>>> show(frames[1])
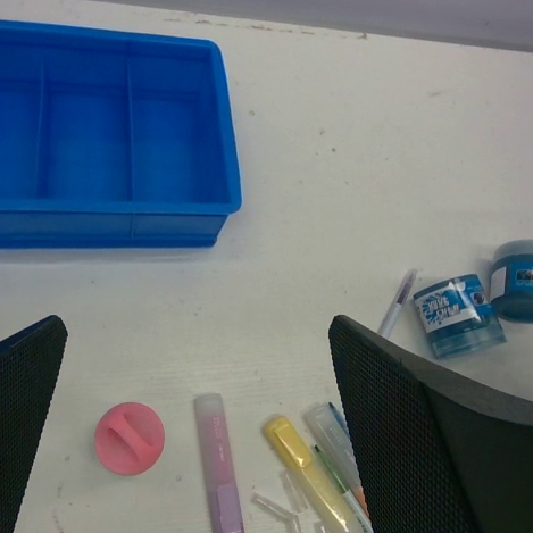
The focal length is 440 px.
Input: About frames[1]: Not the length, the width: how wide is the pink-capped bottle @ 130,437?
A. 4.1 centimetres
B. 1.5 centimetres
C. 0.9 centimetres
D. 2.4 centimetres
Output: A
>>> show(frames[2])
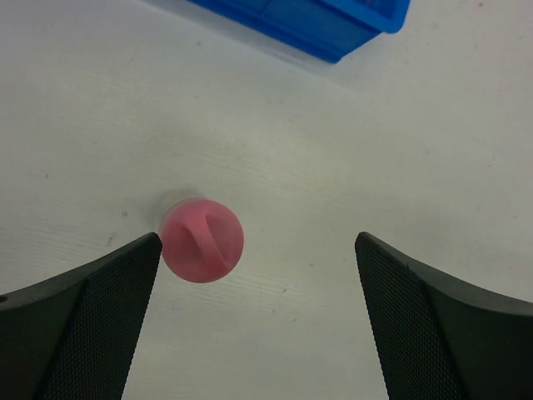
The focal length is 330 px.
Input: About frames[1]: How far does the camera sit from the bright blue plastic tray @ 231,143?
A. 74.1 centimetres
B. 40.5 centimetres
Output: B
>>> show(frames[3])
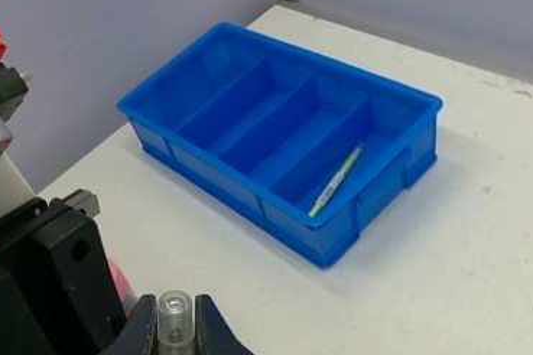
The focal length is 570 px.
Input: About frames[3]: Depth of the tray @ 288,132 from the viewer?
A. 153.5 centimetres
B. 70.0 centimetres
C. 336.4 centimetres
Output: B
